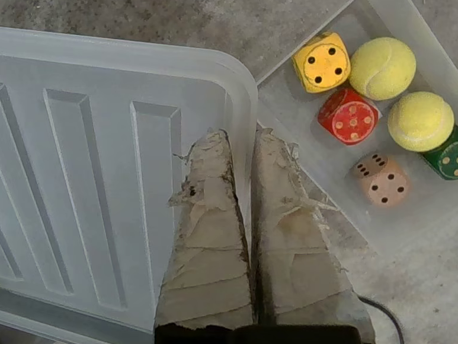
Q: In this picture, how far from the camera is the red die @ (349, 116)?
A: ~39.7 centimeters
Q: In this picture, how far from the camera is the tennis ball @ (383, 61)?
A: ~36.9 centimeters
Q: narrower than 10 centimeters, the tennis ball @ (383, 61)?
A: yes
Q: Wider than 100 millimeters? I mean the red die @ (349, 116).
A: no
